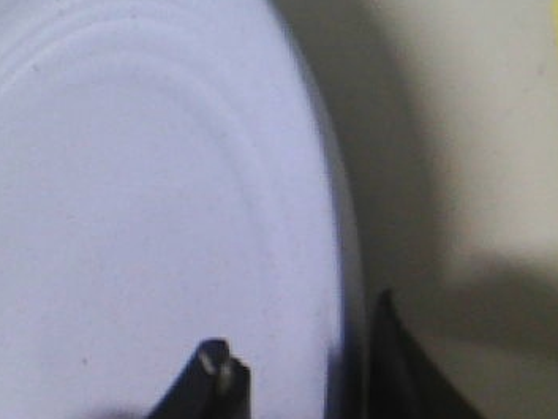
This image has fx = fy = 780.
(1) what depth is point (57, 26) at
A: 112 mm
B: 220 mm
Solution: B
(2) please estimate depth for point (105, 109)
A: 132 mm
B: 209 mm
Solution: B
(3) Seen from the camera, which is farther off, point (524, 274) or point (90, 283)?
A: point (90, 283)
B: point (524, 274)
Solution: A
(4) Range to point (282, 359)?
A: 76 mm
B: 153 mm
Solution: B
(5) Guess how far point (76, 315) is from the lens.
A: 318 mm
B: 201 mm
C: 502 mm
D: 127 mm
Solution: B
